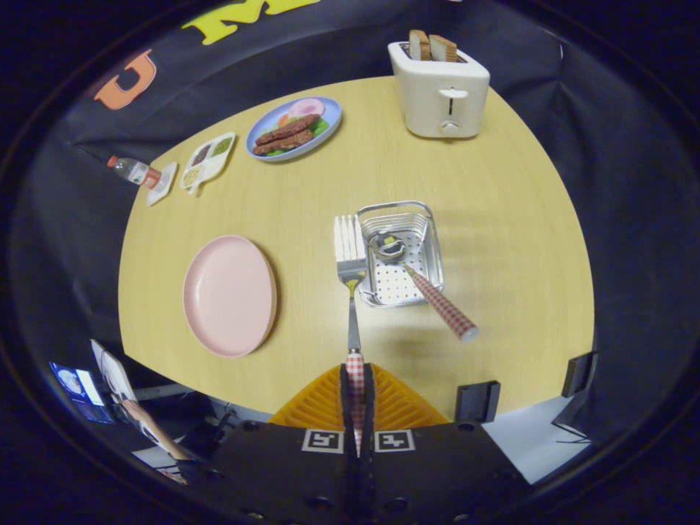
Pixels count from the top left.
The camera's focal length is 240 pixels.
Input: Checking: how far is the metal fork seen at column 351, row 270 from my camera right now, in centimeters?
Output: about 18.9 cm
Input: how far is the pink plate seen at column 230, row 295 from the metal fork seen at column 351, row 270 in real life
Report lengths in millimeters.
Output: about 250 mm
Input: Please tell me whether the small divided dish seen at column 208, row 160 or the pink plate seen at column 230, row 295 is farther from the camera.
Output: the small divided dish
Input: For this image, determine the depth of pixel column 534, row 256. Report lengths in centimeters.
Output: about 24.2 cm
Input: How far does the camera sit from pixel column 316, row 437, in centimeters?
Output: about 5.6 cm
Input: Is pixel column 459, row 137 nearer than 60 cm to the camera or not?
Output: yes
